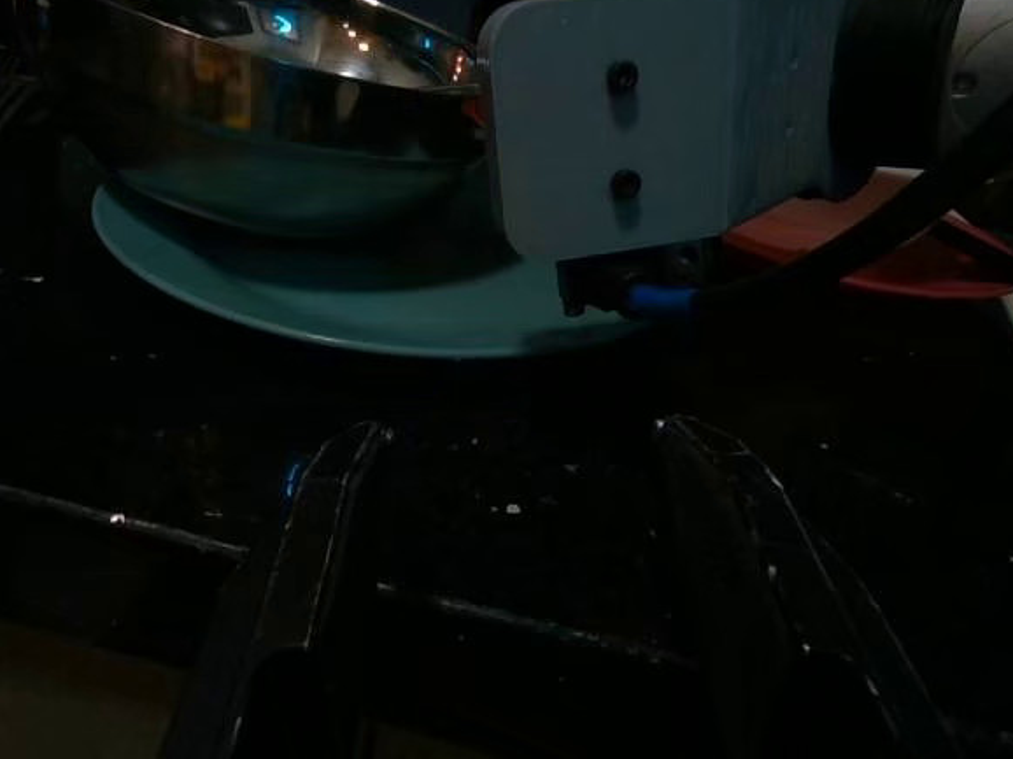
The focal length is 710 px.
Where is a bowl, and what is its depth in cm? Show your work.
Location: (246, 78)
Opposite edges: (21, 17), (461, 165)
Size in pixels = √((461 − 21)² + (165 − 17)²) = 464 px
True size ≈ 13.2 cm
Depth = focal length × true size / size in pixels = 710 × 13.2 / 464 = 20.2 cm
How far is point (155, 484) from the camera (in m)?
0.15
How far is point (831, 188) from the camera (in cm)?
17.6
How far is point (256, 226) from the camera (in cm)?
22.9
